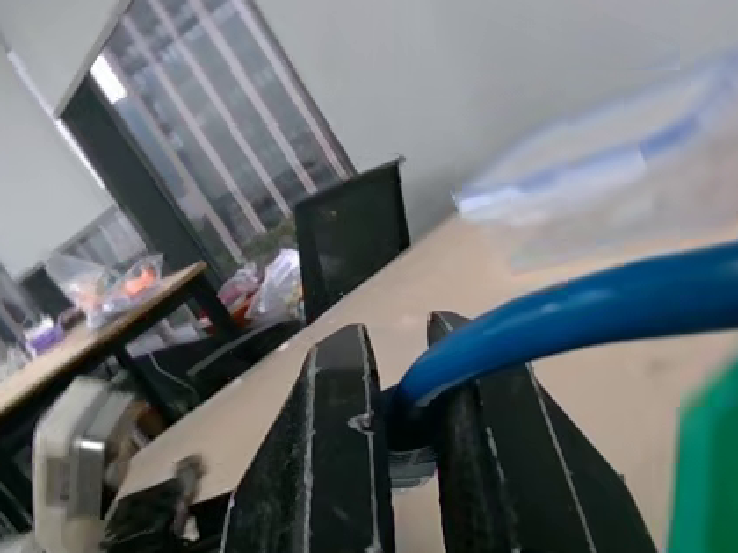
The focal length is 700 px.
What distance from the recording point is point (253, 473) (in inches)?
2.72

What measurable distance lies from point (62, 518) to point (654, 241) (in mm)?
365

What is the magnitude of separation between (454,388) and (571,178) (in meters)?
0.379

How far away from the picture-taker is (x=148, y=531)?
10.23 inches

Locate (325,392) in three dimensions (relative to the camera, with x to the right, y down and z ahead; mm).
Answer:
(-5, 12, 74)

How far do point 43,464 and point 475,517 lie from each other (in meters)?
0.236

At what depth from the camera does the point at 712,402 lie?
17.1cm

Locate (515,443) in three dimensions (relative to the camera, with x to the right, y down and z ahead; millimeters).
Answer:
(14, 16, 67)

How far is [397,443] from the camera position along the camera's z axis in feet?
0.272

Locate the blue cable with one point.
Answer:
[694, 283]

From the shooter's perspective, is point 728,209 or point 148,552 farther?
point 728,209

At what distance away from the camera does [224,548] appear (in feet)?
0.206

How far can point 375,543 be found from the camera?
59mm

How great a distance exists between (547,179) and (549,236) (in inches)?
2.26

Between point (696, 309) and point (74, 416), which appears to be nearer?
point (696, 309)

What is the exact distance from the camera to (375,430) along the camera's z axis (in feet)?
0.229

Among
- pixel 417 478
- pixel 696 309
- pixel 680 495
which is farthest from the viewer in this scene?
pixel 680 495

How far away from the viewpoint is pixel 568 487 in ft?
0.212
